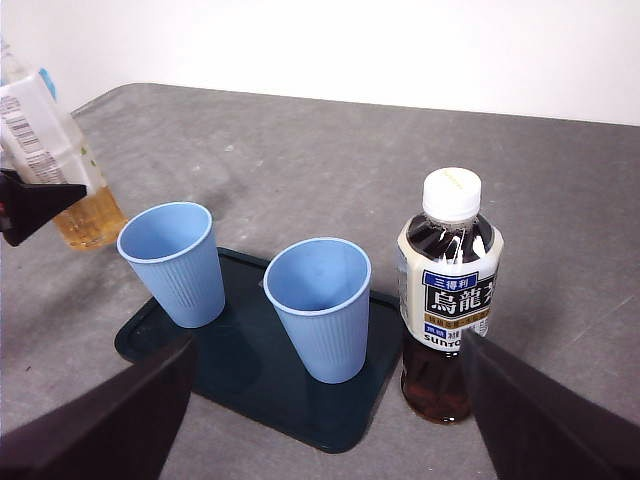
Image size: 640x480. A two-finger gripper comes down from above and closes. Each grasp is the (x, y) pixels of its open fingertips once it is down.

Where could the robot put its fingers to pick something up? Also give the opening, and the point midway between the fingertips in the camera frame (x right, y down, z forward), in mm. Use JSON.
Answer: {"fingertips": [[125, 268], [215, 227]], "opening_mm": 90, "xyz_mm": [-149, 9, 432]}

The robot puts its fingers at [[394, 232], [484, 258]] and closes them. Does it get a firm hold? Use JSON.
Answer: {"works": false, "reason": "slips"}

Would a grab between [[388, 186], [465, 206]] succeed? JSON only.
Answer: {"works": false, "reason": "finger_hits_object"}

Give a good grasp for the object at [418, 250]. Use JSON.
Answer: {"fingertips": [[406, 212], [500, 228]]}

